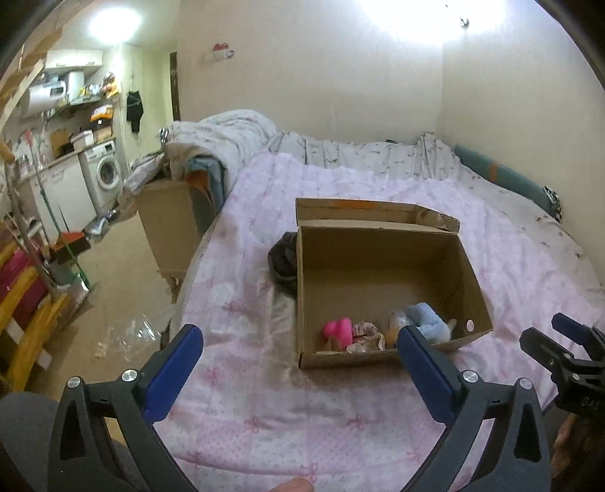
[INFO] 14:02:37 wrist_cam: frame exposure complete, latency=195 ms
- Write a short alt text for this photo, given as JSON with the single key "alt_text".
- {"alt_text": "An open cardboard box with a few small soft items inside, resting on a bed and seen between gripper jaws"}
- Depth reading at the surface at (x=457, y=280)? Answer in mm. Answer in a sentence.
- The distance from the camera to the surface at (x=457, y=280) is 339 millimeters.
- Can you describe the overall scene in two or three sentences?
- A wide-angle view shows a bed with a pale pink patterned cover, on which an open cardboard box holds a few small soft items. Gripper jaws reach in from the lower edges of the photo. To the left, the room opens onto a cluttered area with a washing machine, cabinets and wooden stairs.
- Compute the depth of the dark cloth seen at (x=282, y=259) in camera coordinates. Answer in mm. Answer in a sentence.
- The distance between the lens and the dark cloth seen at (x=282, y=259) is 435 millimeters.
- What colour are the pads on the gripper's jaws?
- The pads on the gripper's jaws are dark blue.
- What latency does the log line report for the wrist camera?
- The log line reports a latency of 195 ms.
- Give me the range from the camera to the spot seen at (x=227, y=132). Answer in mm. Answer in a sentence.
- From where the picture was taken, the spot seen at (x=227, y=132) is about 740 millimeters away.
